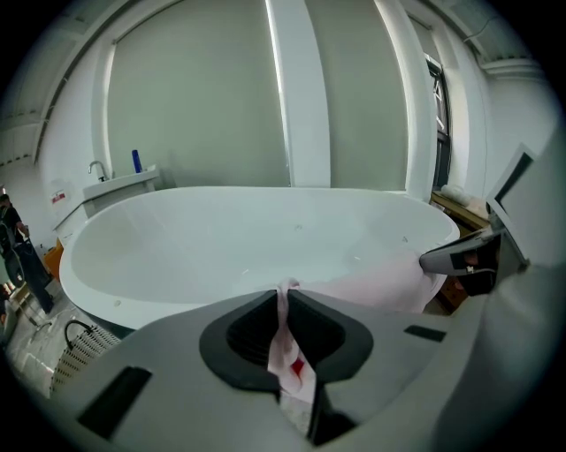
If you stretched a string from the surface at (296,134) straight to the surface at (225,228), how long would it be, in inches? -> 23.6 in
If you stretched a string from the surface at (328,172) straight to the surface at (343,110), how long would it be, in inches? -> 18.4 in
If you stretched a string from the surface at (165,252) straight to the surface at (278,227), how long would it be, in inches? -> 21.9 in
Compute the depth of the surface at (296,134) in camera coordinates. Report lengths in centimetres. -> 59.9 cm
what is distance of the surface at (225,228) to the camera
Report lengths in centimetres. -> 64.7 cm
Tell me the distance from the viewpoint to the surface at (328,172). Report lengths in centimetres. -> 69.2 cm
